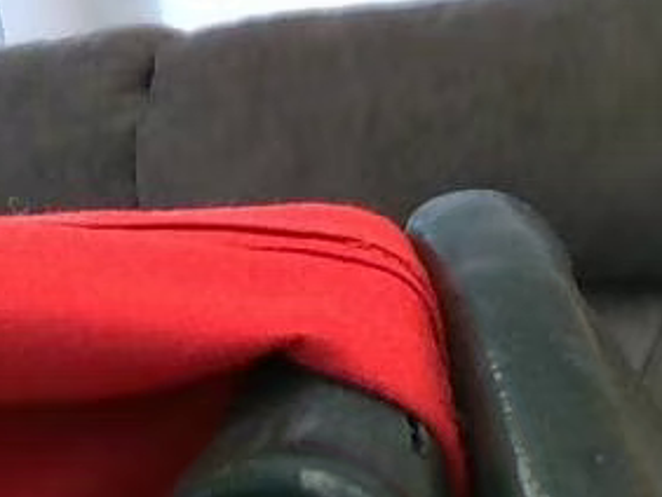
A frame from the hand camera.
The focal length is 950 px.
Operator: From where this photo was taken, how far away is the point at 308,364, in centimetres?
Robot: The point at 308,364 sits about 6.3 centimetres away.
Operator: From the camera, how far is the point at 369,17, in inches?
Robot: Maybe 26.5 inches.
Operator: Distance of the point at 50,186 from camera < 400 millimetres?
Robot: no
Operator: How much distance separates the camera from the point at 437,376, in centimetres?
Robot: 6.4 centimetres from the camera.
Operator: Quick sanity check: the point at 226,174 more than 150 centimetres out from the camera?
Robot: no
